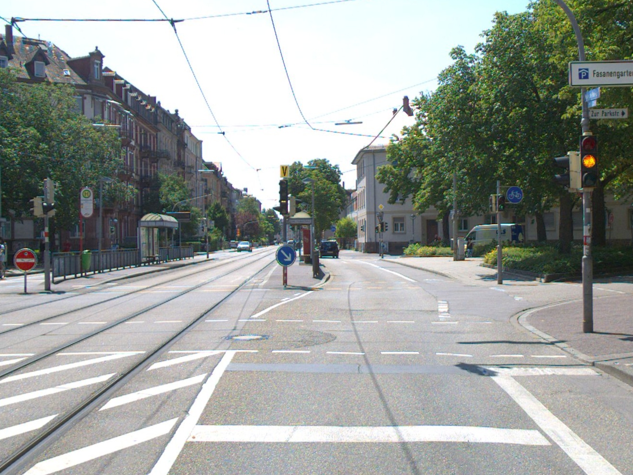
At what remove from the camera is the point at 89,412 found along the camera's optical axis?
6981mm

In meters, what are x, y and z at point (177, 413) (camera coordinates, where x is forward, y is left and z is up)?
(6.89, 1.21, -1.46)

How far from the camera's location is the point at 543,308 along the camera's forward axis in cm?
1805

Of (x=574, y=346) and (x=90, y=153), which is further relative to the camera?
(x=90, y=153)

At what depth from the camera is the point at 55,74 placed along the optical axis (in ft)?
256

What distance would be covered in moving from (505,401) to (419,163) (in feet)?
212

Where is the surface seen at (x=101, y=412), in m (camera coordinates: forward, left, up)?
(6.94, 1.87, -1.45)

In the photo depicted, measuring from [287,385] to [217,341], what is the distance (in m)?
3.91

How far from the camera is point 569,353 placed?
10827 mm

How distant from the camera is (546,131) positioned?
30899 mm

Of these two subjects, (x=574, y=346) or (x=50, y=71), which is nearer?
(x=574, y=346)

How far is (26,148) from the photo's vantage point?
164 feet

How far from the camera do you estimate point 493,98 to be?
29921 millimetres

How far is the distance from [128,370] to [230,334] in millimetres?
3606

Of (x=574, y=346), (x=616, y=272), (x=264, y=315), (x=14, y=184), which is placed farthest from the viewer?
(x=14, y=184)

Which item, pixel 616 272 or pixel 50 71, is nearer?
pixel 616 272

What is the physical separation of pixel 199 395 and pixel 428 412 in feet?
7.52

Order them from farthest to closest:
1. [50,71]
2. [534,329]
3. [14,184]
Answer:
[50,71] → [14,184] → [534,329]

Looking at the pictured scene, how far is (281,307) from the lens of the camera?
60.4 feet

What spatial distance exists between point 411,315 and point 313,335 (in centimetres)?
461

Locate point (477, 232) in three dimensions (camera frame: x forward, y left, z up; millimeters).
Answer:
(63498, -13371, 377)

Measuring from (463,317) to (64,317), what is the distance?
859 cm

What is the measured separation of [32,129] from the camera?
53209 millimetres
